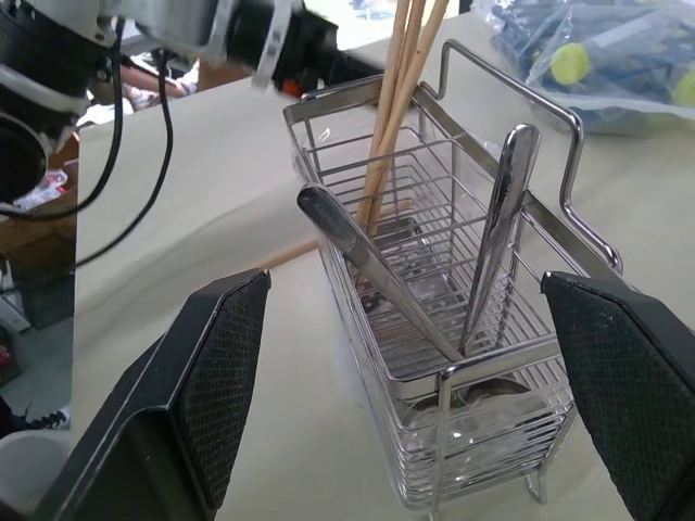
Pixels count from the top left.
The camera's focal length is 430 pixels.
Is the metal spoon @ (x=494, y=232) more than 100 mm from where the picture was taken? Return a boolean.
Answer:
True
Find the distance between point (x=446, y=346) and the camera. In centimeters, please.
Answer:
~17.4 cm.
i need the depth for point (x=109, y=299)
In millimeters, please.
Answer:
~359 mm.
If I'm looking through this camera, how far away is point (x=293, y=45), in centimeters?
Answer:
~27.6 cm.
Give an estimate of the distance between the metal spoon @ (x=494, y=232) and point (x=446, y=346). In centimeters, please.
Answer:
~4.9 cm.
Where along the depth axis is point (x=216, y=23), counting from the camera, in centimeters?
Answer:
~26.0 cm.
